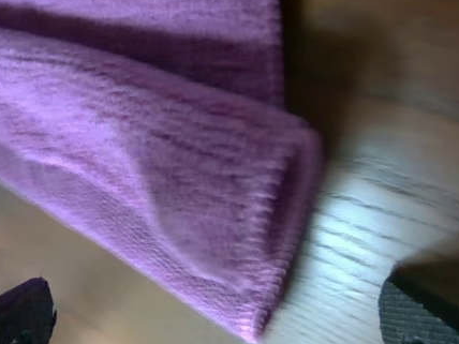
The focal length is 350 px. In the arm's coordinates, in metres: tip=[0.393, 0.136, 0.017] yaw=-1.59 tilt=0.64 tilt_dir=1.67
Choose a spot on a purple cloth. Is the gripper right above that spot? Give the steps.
Purple cloth: at (166, 162)
Going straight down, the gripper lands at: (268, 244)
Error right in the picture ≈ -0.022 m
Error up in the picture ≈ 0.034 m
Picture right, in the arm's axes = (cos(yaw), sin(yaw)) = (cos(-1.59), sin(-1.59)) = (-0.019, -1.000)
Picture up, in the arm's axes = (-sin(yaw), cos(yaw)) = (1.000, -0.019)
Move = error right × picture right + error up × picture up = -0.022 × (-0.019, -1.000) + 0.034 × (1.000, -0.019) = (0.034, 0.021) m
Goal = tip + move = (0.393, 0.136) + (0.034, 0.021) = (0.427, 0.157) m
Distance to move = √(0.034² + 0.021²) = 0.040 m
Lined up (within 0.02 m)? 0.040 ≥ 0.02, so no
